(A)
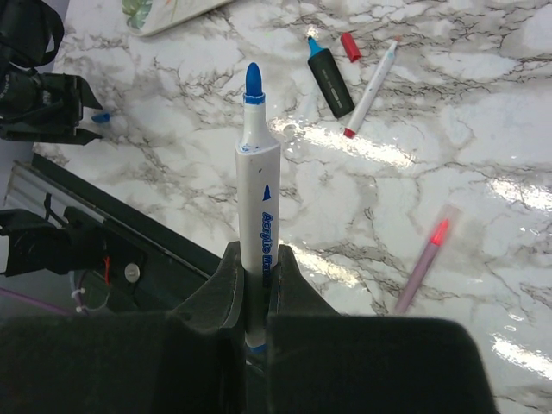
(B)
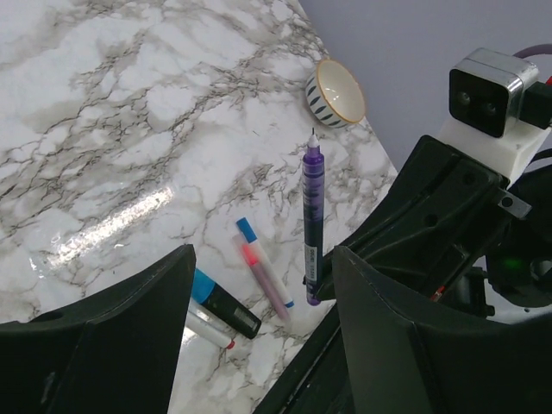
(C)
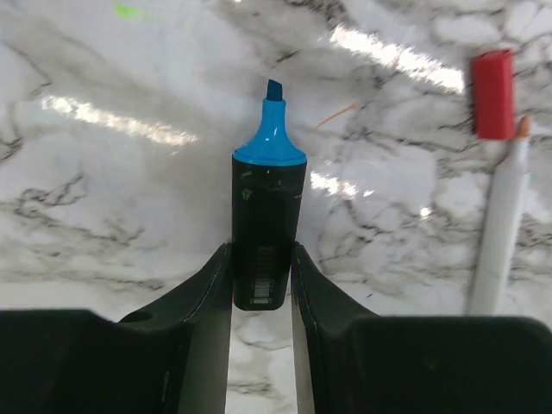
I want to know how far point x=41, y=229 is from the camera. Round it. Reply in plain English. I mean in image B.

The photo places point x=41, y=229 at a depth of 28 centimeters.

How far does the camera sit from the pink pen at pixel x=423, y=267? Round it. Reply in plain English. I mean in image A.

Seen from the camera, the pink pen at pixel x=423, y=267 lies at a depth of 33 centimeters.

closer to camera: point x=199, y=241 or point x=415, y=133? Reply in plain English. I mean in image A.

Looking at point x=199, y=241 and point x=415, y=133, the camera sits closer to point x=415, y=133.

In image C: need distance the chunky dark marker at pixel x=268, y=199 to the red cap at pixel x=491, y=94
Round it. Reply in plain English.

A string stretched from the chunky dark marker at pixel x=268, y=199 to the red cap at pixel x=491, y=94 would measure 9 centimeters.

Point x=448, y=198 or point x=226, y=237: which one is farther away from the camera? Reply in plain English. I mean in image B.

Between point x=226, y=237 and point x=448, y=198, the one that lies farther from the camera is point x=226, y=237.

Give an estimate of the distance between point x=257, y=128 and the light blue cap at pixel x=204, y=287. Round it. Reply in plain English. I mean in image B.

Point x=257, y=128 and the light blue cap at pixel x=204, y=287 sit about 24 centimeters from each other.

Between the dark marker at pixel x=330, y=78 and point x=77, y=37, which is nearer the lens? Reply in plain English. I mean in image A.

Measured from the camera, the closer of point x=77, y=37 and the dark marker at pixel x=330, y=78 is the dark marker at pixel x=330, y=78.

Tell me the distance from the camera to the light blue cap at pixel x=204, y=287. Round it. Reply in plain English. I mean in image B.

As far as I can tell, the light blue cap at pixel x=204, y=287 is 34 centimeters from the camera.

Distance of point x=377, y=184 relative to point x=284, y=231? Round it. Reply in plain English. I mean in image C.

Between point x=284, y=231 and point x=377, y=184, the distance is 4 centimeters.

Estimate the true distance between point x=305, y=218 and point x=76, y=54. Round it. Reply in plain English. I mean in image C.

Straight-line distance, point x=305, y=218 to point x=76, y=54: 10 centimeters.

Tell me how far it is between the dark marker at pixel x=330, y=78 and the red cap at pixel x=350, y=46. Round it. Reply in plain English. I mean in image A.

The Euclidean distance from the dark marker at pixel x=330, y=78 to the red cap at pixel x=350, y=46 measures 4 centimeters.

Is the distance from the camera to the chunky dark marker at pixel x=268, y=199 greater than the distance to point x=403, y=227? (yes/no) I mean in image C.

No.

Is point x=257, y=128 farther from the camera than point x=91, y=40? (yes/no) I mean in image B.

Yes.

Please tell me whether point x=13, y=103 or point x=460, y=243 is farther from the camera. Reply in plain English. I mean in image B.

Between point x=13, y=103 and point x=460, y=243, the more distant from the lens is point x=13, y=103.

